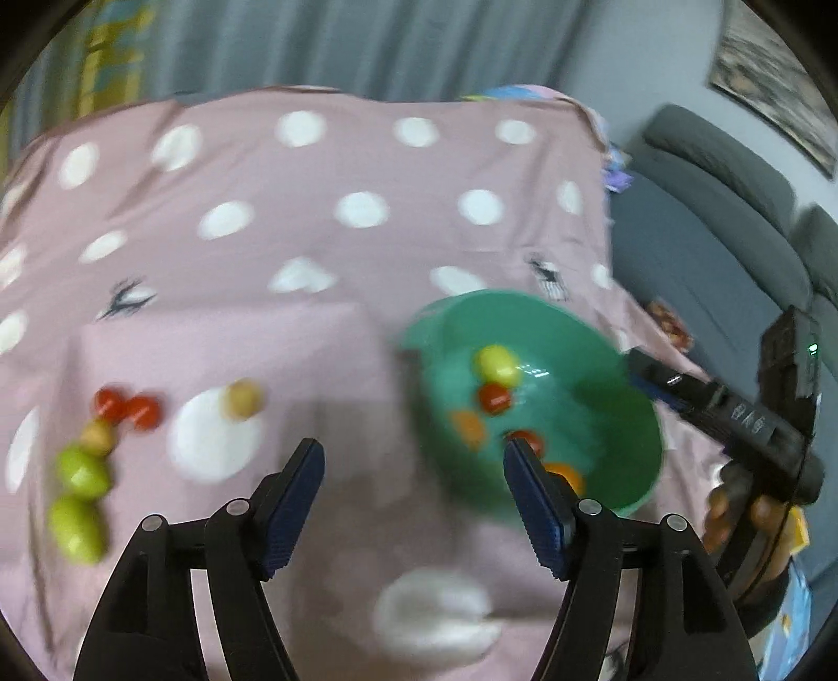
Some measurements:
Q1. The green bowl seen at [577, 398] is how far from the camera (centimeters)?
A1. 29.7 centimeters

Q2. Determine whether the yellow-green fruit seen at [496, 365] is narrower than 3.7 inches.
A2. yes

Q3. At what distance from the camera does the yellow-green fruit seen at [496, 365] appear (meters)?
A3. 0.280 meters

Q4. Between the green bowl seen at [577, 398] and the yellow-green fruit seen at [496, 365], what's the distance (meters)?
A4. 0.100 meters

